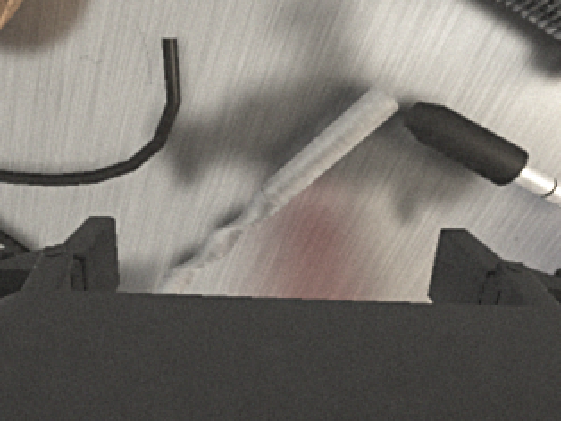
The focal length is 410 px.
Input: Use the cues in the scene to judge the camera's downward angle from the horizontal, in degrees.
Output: 65 deg.
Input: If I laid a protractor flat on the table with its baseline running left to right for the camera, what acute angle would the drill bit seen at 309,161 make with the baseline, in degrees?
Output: 44 deg.
